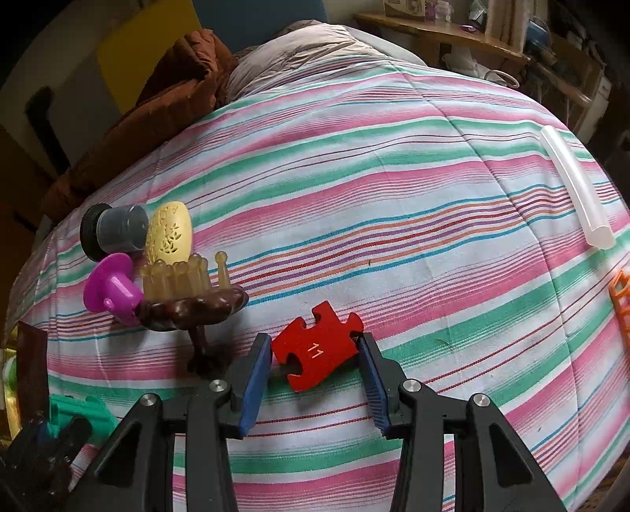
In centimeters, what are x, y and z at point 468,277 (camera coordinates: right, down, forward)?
(10.0, 0.2, 13.4)

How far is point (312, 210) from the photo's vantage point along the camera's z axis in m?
0.173

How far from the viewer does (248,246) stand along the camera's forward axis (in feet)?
0.560

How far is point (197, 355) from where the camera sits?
0.130m

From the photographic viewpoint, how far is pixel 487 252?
0.451 feet

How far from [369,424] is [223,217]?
0.596 feet

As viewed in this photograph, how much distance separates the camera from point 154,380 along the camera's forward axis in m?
0.142

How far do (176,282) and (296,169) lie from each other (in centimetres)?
13.6

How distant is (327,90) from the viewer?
24.3cm

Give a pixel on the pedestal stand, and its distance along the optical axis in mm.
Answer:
[193,303], 101 mm

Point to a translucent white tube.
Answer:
(575,189)

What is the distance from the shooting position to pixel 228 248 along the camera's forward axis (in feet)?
0.568

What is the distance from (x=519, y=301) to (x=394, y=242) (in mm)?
101

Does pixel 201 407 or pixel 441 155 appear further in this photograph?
pixel 441 155

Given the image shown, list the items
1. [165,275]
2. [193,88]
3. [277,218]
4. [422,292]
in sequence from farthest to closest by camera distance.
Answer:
[193,88] → [277,218] → [422,292] → [165,275]

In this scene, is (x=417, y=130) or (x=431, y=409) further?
(x=417, y=130)

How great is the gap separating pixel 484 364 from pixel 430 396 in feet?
0.250

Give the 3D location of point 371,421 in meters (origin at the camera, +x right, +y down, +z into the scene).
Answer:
(0.031, 0.079, 0.112)

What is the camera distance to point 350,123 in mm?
207
